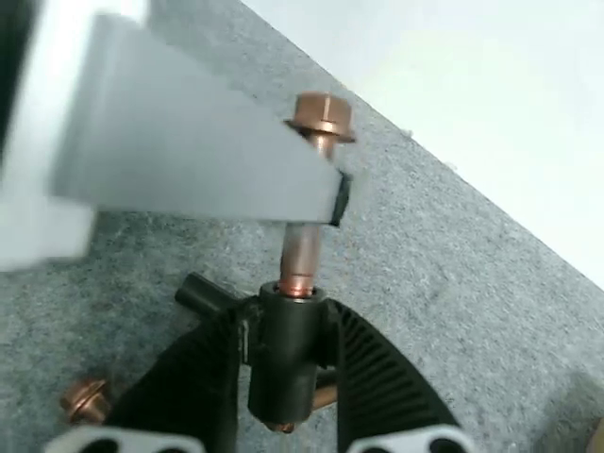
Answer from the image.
Prompt: What's the depth to the black sleeve at (285, 354)? (in cm)
Response: 12 cm

Prompt: How far is it from point (69, 370) over to point (250, 354)? (in cm)
Response: 11 cm

Prompt: As seen in the photo, which lies farther from the camera: point (548, 164) or point (106, 264)?
Response: point (548, 164)

Prompt: I'd like the distance from the camera to point (69, 370). (in cm)
Response: 18 cm

Prompt: Next: depth of point (547, 38) minus depth of point (250, 354). (in cm)
Response: 26 cm

Prompt: farther from camera: point (355, 111) than point (580, 270)?
Response: yes

Prompt: Roughly how far is point (106, 264) from the black sleeve at (285, 354) in the actual scene? (in cm)
Response: 15 cm

